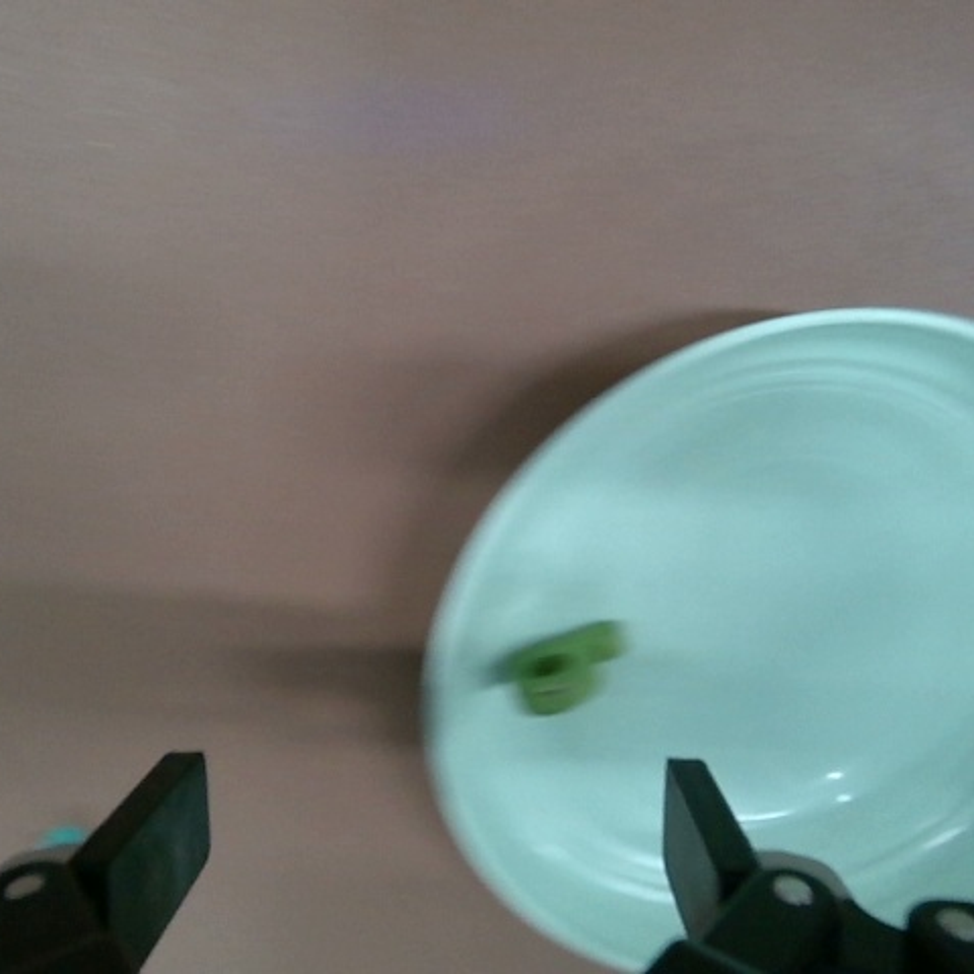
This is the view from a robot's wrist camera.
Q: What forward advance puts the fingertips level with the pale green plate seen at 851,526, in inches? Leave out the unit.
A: 2.2
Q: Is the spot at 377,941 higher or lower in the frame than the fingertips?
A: lower
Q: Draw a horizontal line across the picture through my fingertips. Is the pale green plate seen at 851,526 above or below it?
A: above
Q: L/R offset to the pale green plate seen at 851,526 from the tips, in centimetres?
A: 10.9 right
